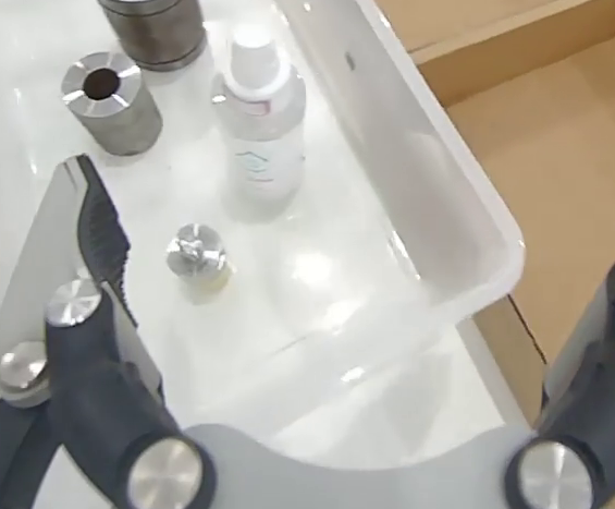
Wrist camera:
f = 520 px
Q1. Given the white bottle near <260, 123> and the small metal stud near <199, 259>, return the one farther from the camera. Reply in plain English.
A1. The small metal stud is more distant.

Q2. The dark linear bearing near <146, 0> closer than 44 centimeters to the lens? True or false?
A2. True

Q3. Distance from camera: which is greater, the surface at <64, 219> or the surface at <410, 447>? Reply in plain English.
A3. The surface at <410, 447> is further.

Q4. Is the distance from the camera to the surface at <459, 160> smaller than the distance from the camera to the surface at <94, 106>? True or false?
A4. True

Q5. depth of the surface at <460, 19>
[cm] No need to be exact. Reply in plain English.
A5. I'd estimate 32 centimeters.

Q6. Say the depth of the smaller steel bushing near <111, 101>. [cm] No need to be exact. Reply in plain English.
A6. It's about 26 centimeters away.

Q7. What is the distance between the camera and the surface at <286, 413> (cm)? No need to be exact. Reply in plain English.
A7. Estimated at 28 centimeters.

Q8. Depth to the surface at <71, 136>, please. [cm] No need to be exact. Reply in plain English.
A8. Roughly 31 centimeters.

